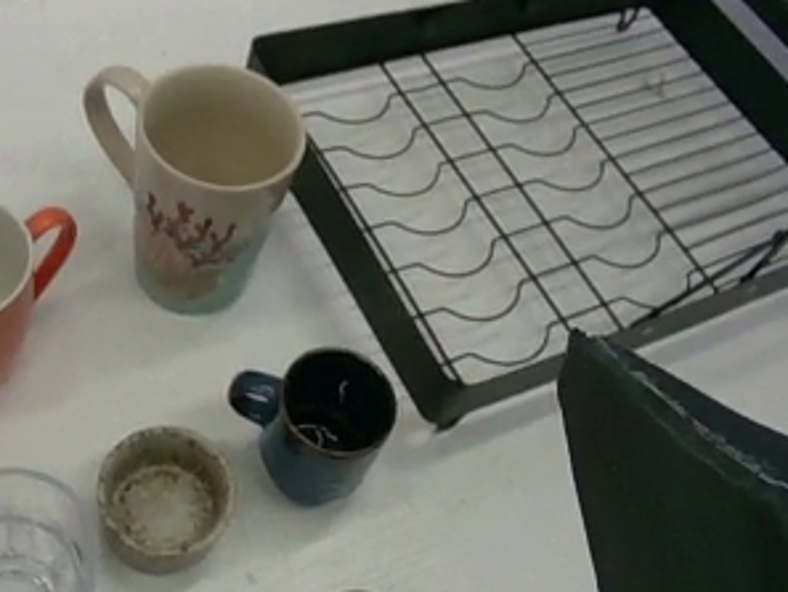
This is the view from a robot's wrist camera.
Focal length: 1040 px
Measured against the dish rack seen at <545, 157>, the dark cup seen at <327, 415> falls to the left in the image.
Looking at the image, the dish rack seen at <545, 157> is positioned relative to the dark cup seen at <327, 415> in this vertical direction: up.
